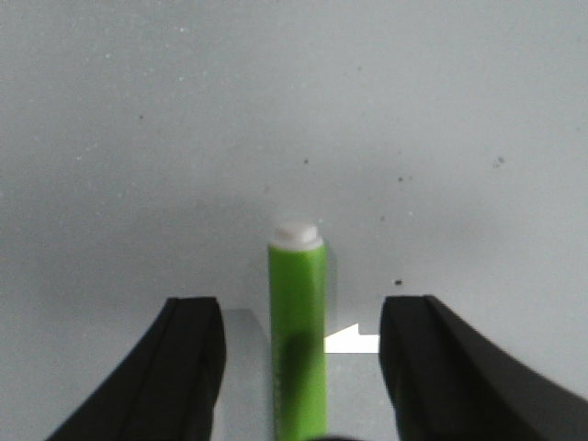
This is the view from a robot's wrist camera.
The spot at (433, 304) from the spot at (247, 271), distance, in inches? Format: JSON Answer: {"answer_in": 2.1}
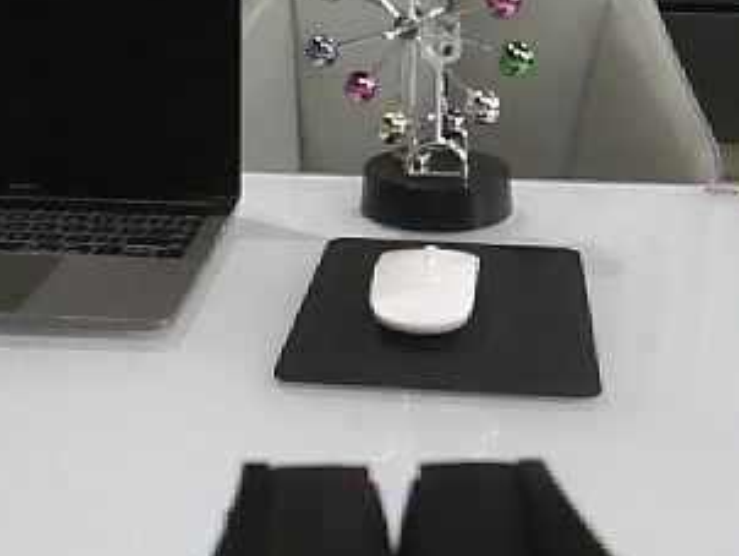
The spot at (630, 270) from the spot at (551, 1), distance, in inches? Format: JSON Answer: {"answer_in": 14.3}
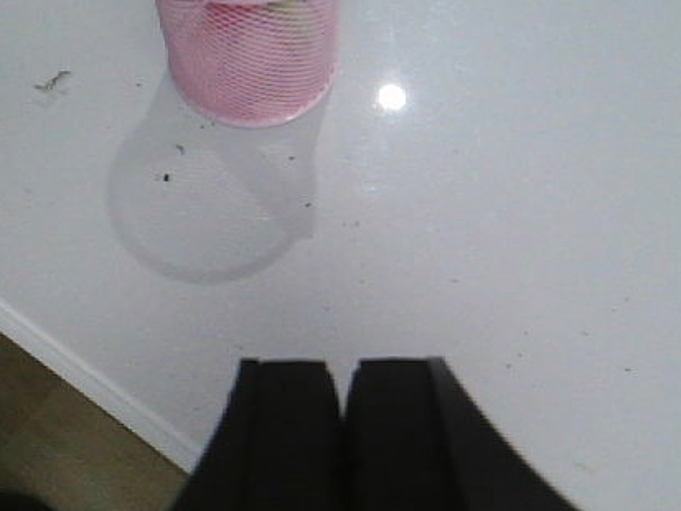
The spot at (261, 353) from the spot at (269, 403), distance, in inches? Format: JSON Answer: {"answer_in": 9.3}
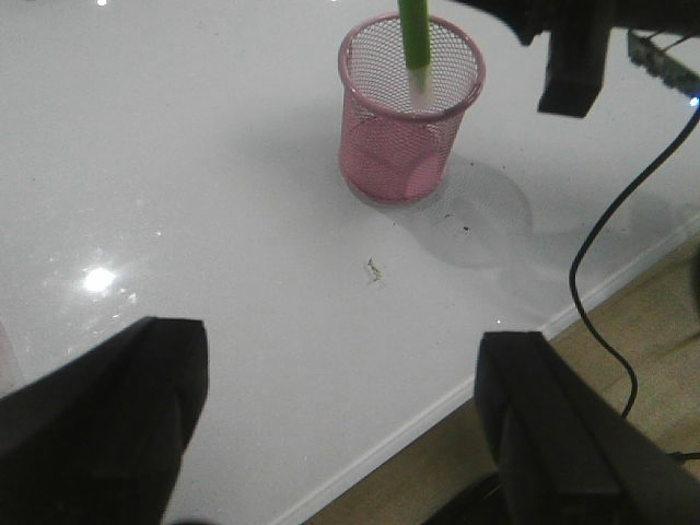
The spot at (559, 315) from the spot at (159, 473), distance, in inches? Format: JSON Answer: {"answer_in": 12.7}
